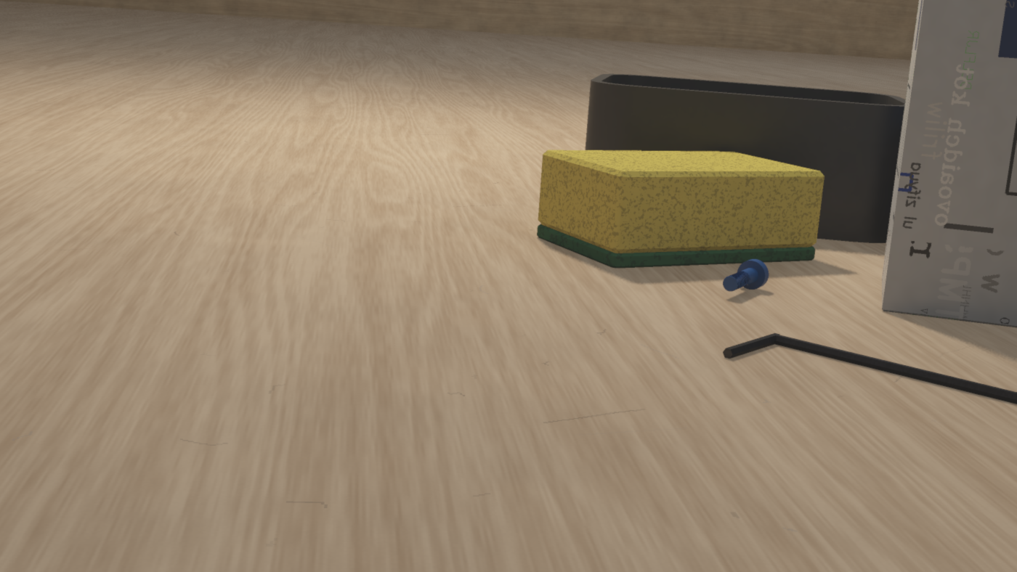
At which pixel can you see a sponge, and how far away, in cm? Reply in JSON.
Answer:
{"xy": [678, 207], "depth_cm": 52.2}

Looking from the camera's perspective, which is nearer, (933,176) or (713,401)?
(713,401)

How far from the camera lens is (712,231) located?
1.747ft

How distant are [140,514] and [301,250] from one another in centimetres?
26.6

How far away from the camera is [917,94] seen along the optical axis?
1.486 feet

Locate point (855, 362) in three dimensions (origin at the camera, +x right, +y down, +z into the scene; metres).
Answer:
(0.107, 0.024, 0.395)

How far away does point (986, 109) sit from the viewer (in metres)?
0.448

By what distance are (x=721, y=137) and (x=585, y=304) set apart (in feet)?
0.653

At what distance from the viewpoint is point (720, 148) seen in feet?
2.028

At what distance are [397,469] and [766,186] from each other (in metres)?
0.301

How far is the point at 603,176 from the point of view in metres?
0.518

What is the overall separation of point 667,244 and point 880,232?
148 mm

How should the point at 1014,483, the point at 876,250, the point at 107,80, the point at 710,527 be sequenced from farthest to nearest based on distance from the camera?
the point at 107,80
the point at 876,250
the point at 1014,483
the point at 710,527

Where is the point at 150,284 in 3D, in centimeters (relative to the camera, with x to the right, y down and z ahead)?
(-12.2, 0.0, 43.5)

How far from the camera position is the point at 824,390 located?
36.5 centimetres

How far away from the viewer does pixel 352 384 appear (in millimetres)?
341

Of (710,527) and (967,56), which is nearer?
(710,527)

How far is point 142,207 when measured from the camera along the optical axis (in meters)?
0.580
